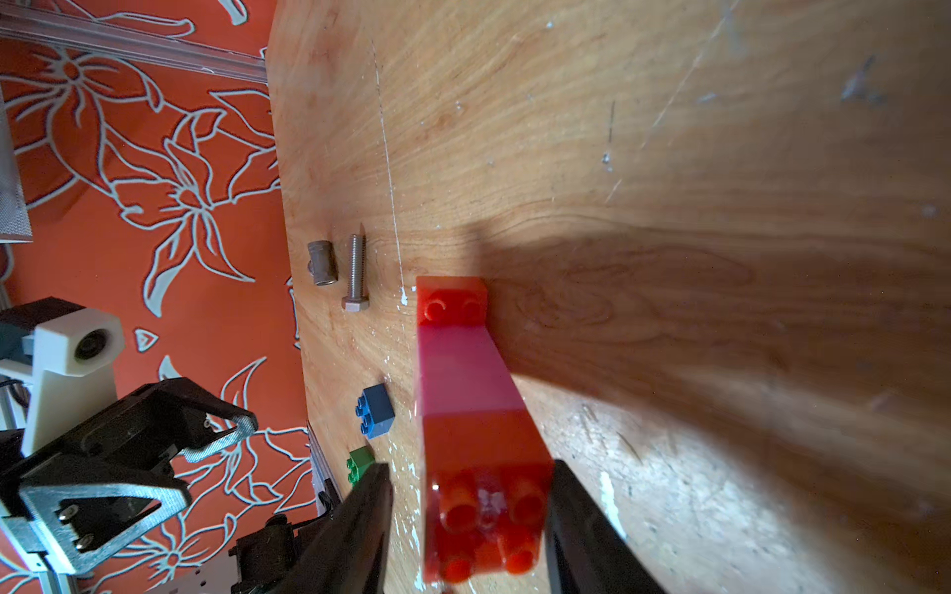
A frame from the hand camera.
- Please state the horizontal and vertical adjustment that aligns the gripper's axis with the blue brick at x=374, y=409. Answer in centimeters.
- 8.1 centimeters to the left, then 12.8 centimeters down
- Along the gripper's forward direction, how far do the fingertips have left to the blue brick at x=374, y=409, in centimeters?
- 15.3 centimeters
